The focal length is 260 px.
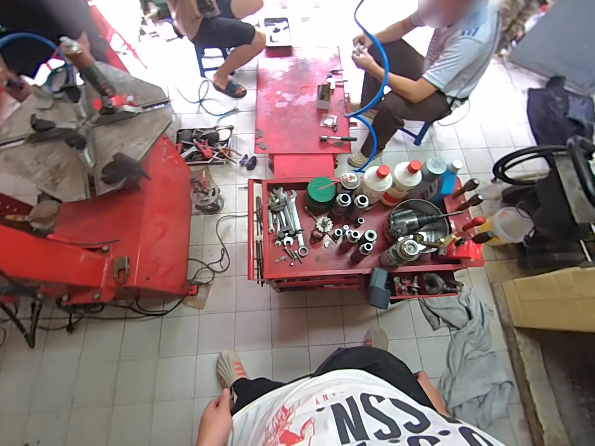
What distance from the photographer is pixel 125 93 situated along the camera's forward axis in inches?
41.95

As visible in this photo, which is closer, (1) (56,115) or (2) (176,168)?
(1) (56,115)

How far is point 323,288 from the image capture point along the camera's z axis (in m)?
1.44

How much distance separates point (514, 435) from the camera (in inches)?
52.52

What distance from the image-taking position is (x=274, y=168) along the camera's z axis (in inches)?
63.37

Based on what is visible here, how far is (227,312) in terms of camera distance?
1.48 meters

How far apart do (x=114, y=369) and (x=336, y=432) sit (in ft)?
5.11

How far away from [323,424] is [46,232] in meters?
1.42

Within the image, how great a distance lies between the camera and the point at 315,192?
0.88m

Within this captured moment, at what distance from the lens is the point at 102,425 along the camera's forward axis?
129.7 centimetres

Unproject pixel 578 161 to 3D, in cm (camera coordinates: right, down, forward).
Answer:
(111.6, -24.6, 102.1)

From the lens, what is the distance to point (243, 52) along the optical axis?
187.0cm

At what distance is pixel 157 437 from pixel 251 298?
0.81 meters

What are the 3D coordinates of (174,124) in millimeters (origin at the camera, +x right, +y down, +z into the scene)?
(-930, -741, 1936)

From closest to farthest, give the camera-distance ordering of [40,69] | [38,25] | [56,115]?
[56,115] < [38,25] < [40,69]

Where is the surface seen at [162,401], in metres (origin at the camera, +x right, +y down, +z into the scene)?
(-0.709, 0.935, 1.344)

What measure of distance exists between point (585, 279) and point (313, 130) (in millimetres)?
1555

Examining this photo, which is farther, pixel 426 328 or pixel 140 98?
pixel 426 328

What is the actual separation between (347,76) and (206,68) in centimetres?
118.5

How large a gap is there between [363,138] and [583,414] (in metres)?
1.99

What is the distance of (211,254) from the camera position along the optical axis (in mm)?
1590

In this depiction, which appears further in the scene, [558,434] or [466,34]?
[558,434]

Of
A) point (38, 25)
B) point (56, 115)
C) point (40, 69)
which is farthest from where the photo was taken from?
point (40, 69)
